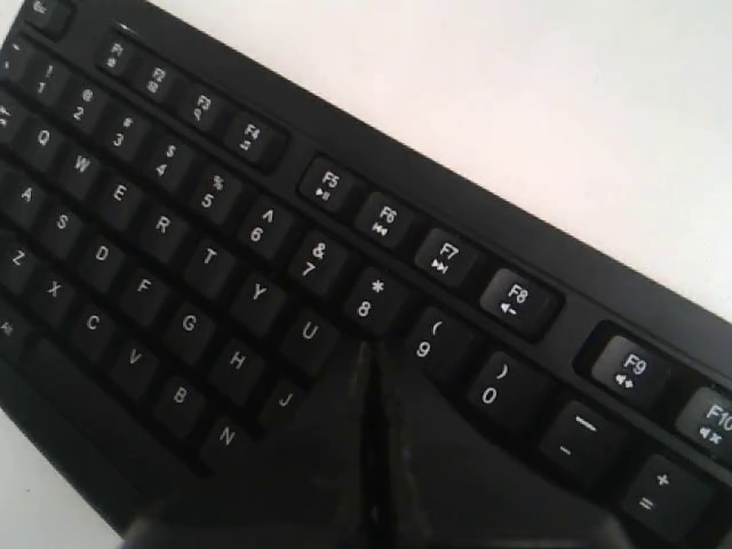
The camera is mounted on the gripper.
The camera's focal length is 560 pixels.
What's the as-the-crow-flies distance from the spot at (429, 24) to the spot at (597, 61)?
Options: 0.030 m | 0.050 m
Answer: 0.050 m
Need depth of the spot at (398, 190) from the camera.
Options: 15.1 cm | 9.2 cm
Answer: 15.1 cm
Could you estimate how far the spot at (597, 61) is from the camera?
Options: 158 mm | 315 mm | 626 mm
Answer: 158 mm
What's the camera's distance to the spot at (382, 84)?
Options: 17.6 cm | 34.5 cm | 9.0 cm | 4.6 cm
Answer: 17.6 cm
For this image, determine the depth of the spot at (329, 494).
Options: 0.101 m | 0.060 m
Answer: 0.060 m
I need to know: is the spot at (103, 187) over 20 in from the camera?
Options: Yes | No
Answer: No
